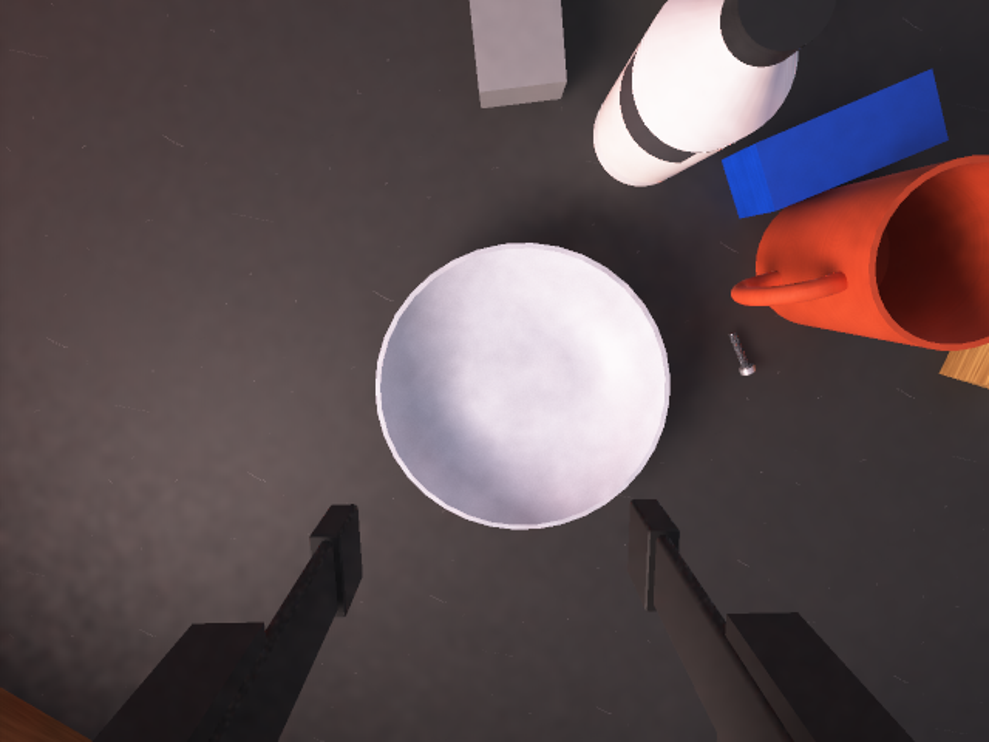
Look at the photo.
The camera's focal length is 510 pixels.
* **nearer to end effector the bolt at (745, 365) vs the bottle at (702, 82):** The bottle
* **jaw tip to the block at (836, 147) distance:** 28 cm
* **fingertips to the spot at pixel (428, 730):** 34 cm
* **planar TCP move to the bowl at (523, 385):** Right 2 cm, then up 1 cm
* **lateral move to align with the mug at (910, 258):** Right 25 cm
